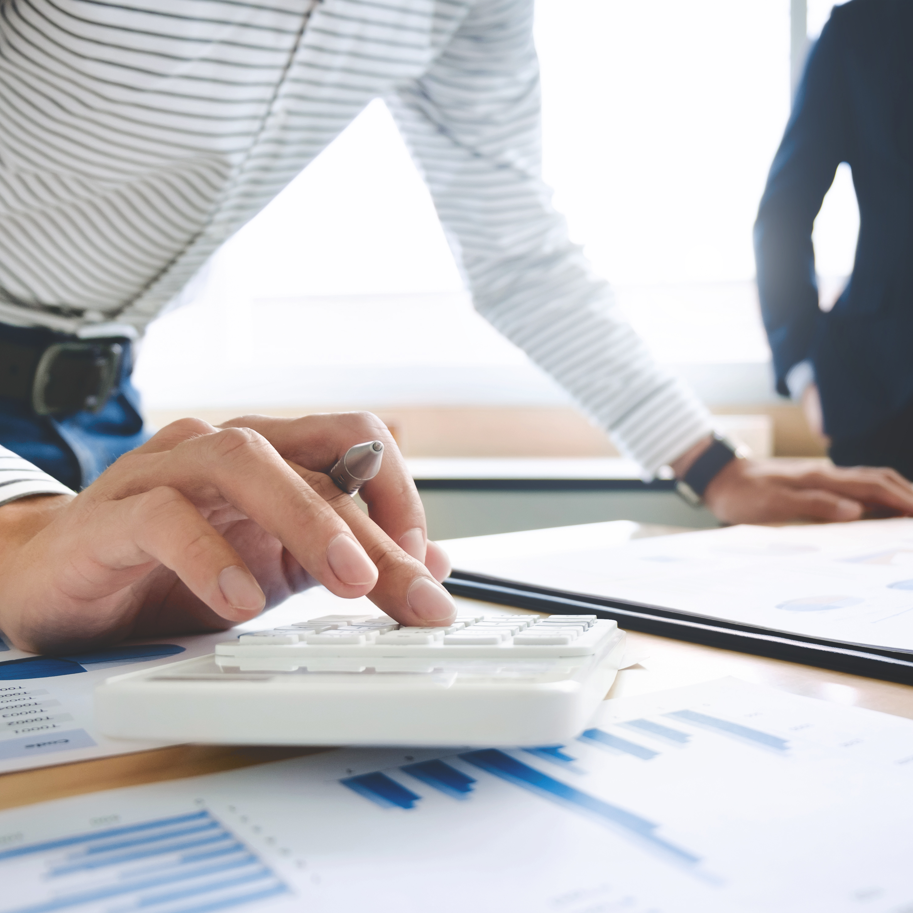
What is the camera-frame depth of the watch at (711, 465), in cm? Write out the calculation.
Edge pixels: (728, 438), (684, 501)
True size across the line of sight ≈ 5.7 cm
Size in pixels = sqrt((728 - 684)^2 + (501 - 438)^2) = 77 px
Focal length ≈ 1120 px
Depth = focal length * true size / size in pixels = 1120 * 5.7 / 77 = 82.9 cm
